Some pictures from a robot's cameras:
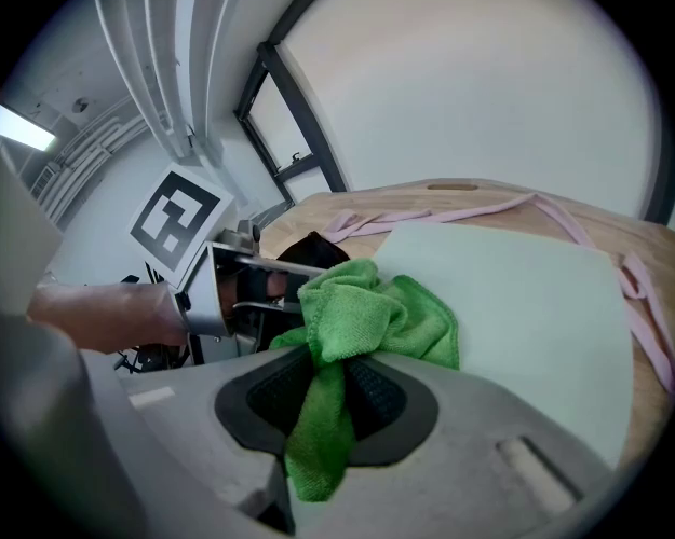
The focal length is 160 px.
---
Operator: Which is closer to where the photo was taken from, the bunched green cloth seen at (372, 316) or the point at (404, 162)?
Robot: The bunched green cloth seen at (372, 316).
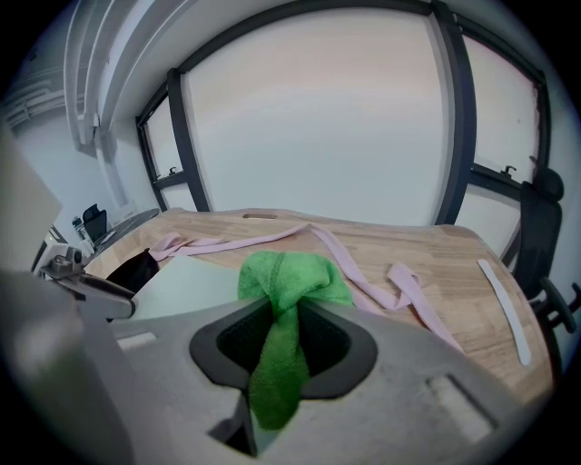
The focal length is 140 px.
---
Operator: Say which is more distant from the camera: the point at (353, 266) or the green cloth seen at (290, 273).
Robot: It's the point at (353, 266).
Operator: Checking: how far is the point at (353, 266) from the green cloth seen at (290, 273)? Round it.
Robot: It comes to 6in.
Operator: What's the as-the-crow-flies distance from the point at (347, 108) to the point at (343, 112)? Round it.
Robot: About 1in, straight-line.
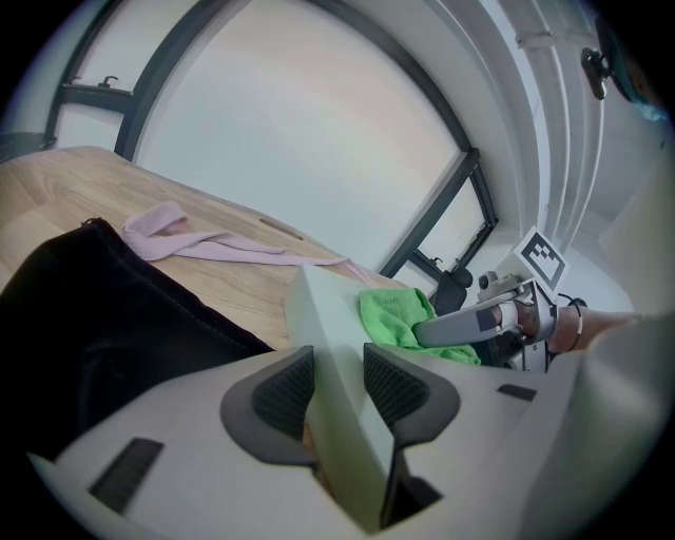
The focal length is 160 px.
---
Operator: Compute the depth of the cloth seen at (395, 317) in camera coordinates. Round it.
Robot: 6in.
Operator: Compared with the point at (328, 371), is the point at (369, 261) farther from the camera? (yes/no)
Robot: Yes.
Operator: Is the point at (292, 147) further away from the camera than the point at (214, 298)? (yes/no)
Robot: Yes.
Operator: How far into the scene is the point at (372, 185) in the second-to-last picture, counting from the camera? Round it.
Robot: Roughly 23in from the viewpoint.
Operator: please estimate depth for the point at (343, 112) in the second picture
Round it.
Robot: 19in or so.
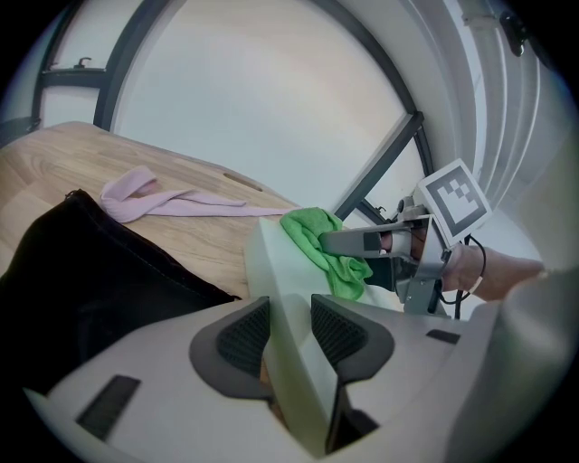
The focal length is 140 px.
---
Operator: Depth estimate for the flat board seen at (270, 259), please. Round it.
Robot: Estimated at 5in.
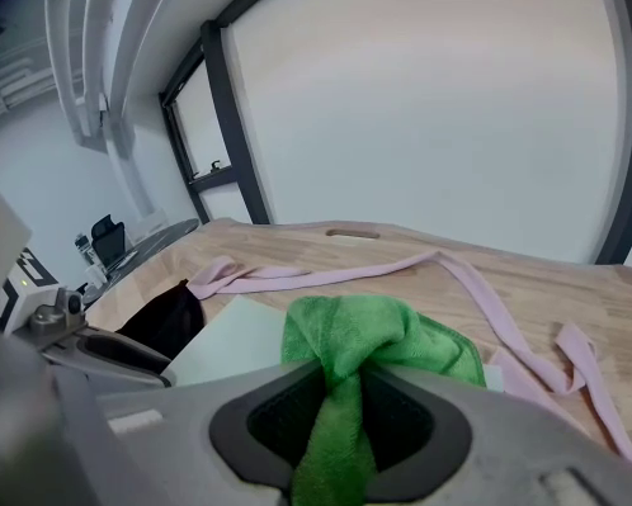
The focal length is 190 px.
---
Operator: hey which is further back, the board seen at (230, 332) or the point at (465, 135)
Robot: The point at (465, 135) lies farther out.
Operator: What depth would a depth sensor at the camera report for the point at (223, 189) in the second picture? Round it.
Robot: The camera is 38in from the point at (223, 189) in the second picture.
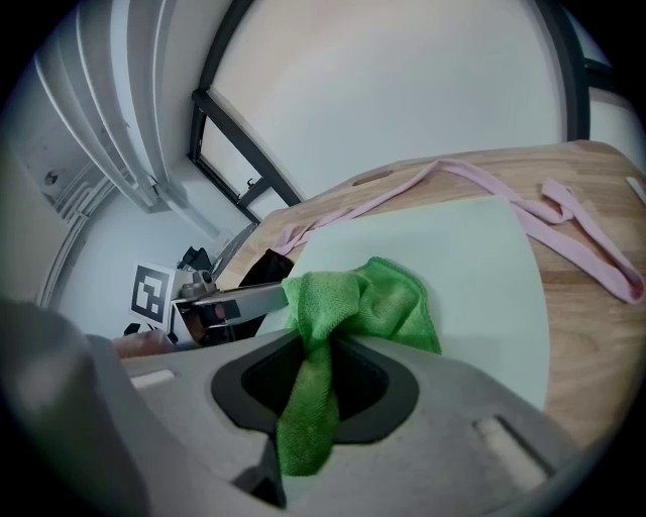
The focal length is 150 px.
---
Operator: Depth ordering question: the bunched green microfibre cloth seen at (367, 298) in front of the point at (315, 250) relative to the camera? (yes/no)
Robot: Yes.
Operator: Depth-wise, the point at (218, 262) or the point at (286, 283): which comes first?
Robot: Should be the point at (286, 283).
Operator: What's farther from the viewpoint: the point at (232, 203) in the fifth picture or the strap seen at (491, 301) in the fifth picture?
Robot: The point at (232, 203) in the fifth picture lies farther out.
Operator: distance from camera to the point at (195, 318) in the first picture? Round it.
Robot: Its depth is about 3in.
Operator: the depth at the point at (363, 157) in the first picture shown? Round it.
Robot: It's roughly 33in from the lens.
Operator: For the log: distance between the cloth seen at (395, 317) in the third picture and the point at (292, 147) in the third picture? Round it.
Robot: Roughly 30in.
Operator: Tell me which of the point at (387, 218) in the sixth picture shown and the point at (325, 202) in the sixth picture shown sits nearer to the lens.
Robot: The point at (387, 218) in the sixth picture shown is closer to the camera.
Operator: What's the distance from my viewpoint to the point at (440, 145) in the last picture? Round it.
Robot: It's roughly 18in from the lens.
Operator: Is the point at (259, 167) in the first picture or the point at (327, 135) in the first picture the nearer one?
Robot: the point at (327, 135) in the first picture
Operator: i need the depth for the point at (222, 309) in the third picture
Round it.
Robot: About 5in from the camera.
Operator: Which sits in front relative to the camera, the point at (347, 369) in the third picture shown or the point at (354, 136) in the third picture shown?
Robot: The point at (347, 369) in the third picture shown is in front.
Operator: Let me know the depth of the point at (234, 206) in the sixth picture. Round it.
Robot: About 66in.
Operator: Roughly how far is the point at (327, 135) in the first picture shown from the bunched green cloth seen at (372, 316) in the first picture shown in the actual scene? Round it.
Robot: About 47in, straight-line.
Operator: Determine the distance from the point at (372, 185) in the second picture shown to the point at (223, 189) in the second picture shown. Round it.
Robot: Roughly 38in.
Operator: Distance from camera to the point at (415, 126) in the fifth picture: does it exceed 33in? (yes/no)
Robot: No.
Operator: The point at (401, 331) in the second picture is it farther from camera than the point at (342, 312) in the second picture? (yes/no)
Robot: No.
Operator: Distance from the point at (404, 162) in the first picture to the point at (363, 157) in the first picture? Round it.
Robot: About 10in apart.
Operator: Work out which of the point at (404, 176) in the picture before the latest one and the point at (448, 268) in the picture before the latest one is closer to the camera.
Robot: The point at (448, 268) in the picture before the latest one is closer to the camera.
